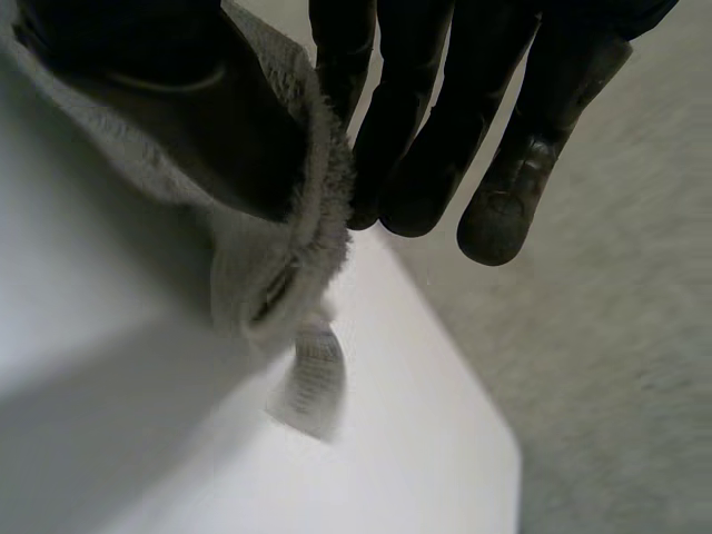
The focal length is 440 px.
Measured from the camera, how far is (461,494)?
479 mm

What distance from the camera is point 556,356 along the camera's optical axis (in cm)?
66.9

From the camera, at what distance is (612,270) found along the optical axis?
0.619m

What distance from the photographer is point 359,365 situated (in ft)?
1.569

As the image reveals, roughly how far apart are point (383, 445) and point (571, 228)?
42.0 cm

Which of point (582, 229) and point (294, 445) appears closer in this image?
point (294, 445)

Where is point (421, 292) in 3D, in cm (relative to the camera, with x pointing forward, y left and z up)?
(73.2, -11.5, -4.8)

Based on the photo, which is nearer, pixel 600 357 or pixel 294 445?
pixel 294 445

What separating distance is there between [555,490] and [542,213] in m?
0.450

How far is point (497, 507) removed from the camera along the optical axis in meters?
0.531

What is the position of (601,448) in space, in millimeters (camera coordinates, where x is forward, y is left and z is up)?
(668, -383, -285)

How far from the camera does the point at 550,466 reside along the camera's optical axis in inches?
27.65

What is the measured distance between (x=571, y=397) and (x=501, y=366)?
11.1 cm

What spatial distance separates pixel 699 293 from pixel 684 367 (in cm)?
10.8

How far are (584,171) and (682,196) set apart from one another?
123 mm

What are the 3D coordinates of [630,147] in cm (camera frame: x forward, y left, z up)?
(58.4, -37.4, 15.6)

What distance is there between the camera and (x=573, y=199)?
622 millimetres

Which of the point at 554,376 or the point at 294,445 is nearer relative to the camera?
the point at 294,445

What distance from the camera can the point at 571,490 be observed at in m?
0.697

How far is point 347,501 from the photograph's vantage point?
34.7cm

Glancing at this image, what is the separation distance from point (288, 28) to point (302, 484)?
70.3 cm
